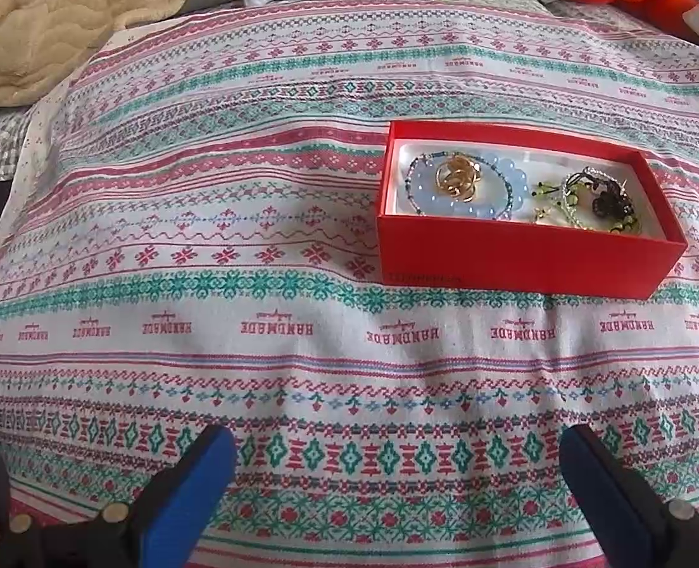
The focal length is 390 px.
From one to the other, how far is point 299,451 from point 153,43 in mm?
569

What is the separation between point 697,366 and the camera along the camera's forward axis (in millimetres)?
167

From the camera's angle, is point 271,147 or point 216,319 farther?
point 271,147

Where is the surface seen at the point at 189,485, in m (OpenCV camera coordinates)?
(-0.041, 0.048, 0.081)

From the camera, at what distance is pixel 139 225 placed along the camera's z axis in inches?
9.84

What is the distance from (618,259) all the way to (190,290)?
0.24 m

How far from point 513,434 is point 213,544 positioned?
0.15 metres

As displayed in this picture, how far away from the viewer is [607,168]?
0.702 feet

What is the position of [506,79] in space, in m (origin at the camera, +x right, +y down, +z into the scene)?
(0.154, -0.216, 0.341)

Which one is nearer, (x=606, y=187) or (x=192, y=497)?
(x=192, y=497)

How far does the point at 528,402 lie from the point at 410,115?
0.24m

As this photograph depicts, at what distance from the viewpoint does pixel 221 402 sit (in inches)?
7.53

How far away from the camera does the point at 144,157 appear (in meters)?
0.33

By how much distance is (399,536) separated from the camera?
14.1cm

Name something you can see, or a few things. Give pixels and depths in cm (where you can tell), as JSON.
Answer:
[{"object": "red box", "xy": [529, 263], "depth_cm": 19.2}, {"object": "tan blanket", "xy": [32, 16]}]

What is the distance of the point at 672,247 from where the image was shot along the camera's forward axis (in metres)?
0.16

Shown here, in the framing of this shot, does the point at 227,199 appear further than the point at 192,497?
Yes

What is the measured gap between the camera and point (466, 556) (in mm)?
133
